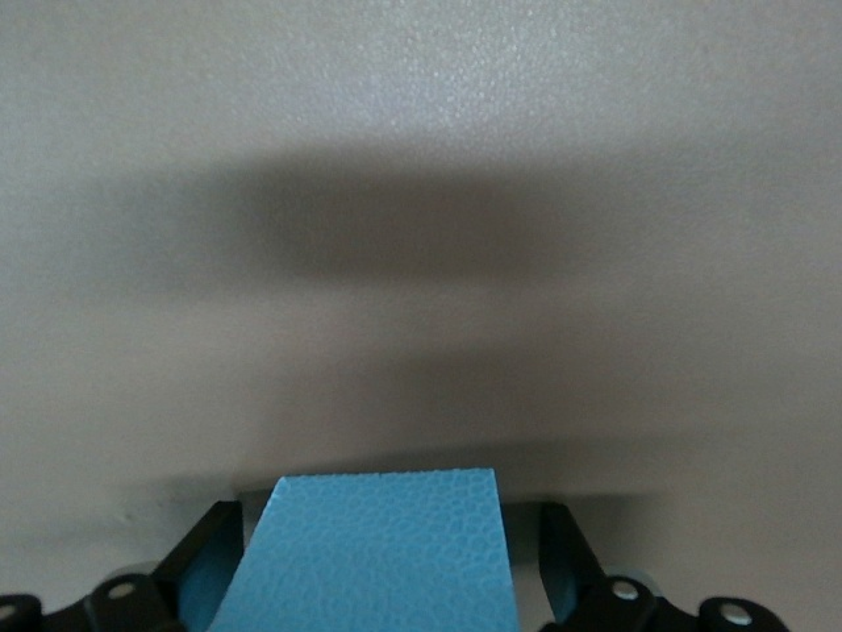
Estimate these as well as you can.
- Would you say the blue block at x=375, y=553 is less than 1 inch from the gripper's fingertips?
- No.
